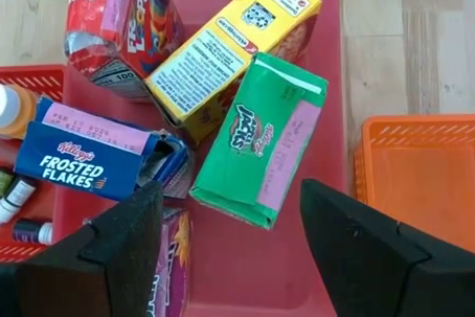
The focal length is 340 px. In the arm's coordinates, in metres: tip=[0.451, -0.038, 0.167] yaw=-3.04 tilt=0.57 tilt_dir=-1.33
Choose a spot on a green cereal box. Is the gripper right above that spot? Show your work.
Green cereal box: at (245, 176)
Spot straight below the gripper: (230, 195)
Offset right in the image ≈ 0.007 m
Offset up in the image ≈ 0.009 m
Image right, in the arm's axes = (cos(yaw), sin(yaw)) = (cos(-3.04), sin(-3.04)) = (-0.995, -0.101)
Image up, in the arm's axes = (-sin(yaw), cos(yaw)) = (0.101, -0.995)
Move = offset right × image right + offset up × image up = 0.007 × (-0.995, -0.101) + 0.009 × (0.101, -0.995) = (-0.006, -0.010) m
New position = tip + move = (0.451, -0.038) + (-0.006, -0.010) = (0.445, -0.048) m
Length of the move = √((-0.006)² + (-0.010)²) = 0.012 m
Lined up (within 0.02 m)? 0.012 < 0.02, so yes
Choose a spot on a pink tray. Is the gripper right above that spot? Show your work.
Pink tray: at (254, 274)
Spot straight below the gripper: (230, 195)
Offset right in the image ≈ 0.016 m
Offset up in the image ≈ -0.056 m
Image right, in the arm's axes = (cos(yaw), sin(yaw)) = (cos(-3.04), sin(-3.04)) = (-0.995, -0.101)
Image up, in the arm's axes = (-sin(yaw), cos(yaw)) = (0.101, -0.995)
Move = offset right × image right + offset up × image up = 0.016 × (-0.995, -0.101) + (-0.056) × (0.101, -0.995) = (-0.022, 0.054) m
New position = tip + move = (0.451, -0.038) + (-0.022, 0.054) = (0.429, 0.016) m
Length of the move = √((-0.022)² + 0.054²) = 0.058 m
Lined up (within 0.02 m)? 0.058 ≥ 0.02, so no
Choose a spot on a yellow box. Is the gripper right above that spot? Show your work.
Yellow box: at (259, 24)
Spot straight below the gripper: (230, 195)
Offset right in the image ≈ 0.021 m
Offset up in the image ≈ 0.107 m
Image right, in the arm's axes = (cos(yaw), sin(yaw)) = (cos(-3.04), sin(-3.04)) = (-0.995, -0.101)
Image up, in the arm's axes = (-sin(yaw), cos(yaw)) = (0.101, -0.995)
Move = offset right × image right + offset up × image up = 0.021 × (-0.995, -0.101) + 0.107 × (0.101, -0.995) = (-0.010, -0.109) m
New position = tip + move = (0.451, -0.038) + (-0.010, -0.109) = (0.441, -0.147) m
Length of the move = √((-0.010)² + (-0.109)²) = 0.109 m
Lined up (within 0.02 m)? 0.109 ≥ 0.02, so no
